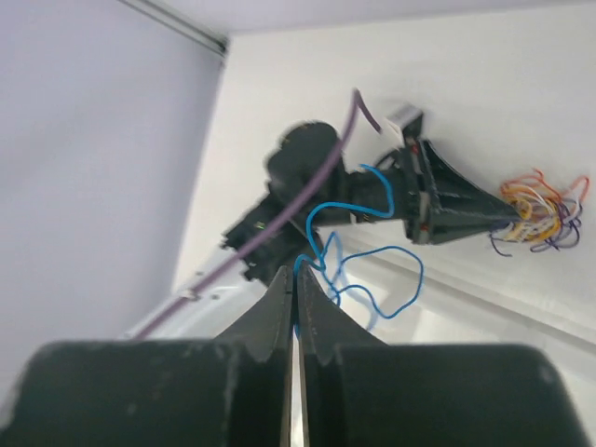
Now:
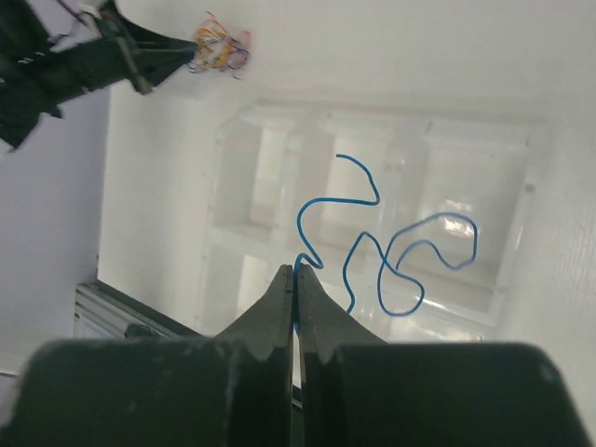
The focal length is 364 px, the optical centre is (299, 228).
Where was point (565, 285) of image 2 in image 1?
out of view
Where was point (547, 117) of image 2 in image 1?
out of view
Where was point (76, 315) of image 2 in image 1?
hidden
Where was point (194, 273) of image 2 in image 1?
hidden
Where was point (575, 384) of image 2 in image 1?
out of view
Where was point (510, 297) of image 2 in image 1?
out of view
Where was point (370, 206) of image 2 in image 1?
hidden
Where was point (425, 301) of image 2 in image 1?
out of view
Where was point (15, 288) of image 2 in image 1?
hidden
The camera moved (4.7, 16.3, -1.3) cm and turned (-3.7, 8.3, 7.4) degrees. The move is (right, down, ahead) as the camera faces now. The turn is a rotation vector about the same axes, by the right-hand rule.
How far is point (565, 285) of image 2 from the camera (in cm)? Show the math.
In image 1: out of view, so can't triangulate
Depth by eye ~ 34.7 cm
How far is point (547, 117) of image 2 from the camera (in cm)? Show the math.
In image 1: out of view, so can't triangulate
Depth by eye ~ 34.7 cm
